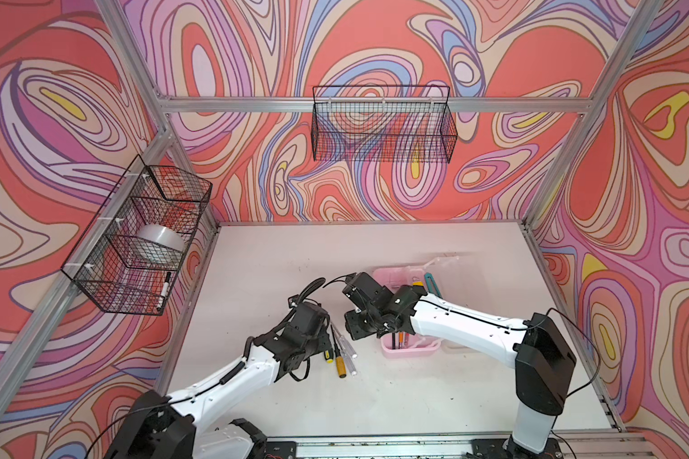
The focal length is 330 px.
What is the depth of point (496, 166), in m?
1.117
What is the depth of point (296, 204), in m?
1.220
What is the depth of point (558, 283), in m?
1.118
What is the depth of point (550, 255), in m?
1.160
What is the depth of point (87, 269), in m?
0.638
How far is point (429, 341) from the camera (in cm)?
85.5
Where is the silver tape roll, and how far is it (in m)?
(160, 239), 0.745 m
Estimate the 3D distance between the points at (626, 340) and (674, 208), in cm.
33.7
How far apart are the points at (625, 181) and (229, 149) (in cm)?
110.9
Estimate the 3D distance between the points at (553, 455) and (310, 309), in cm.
64.3
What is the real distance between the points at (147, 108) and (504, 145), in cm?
105.4
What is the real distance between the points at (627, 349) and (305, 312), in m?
0.806
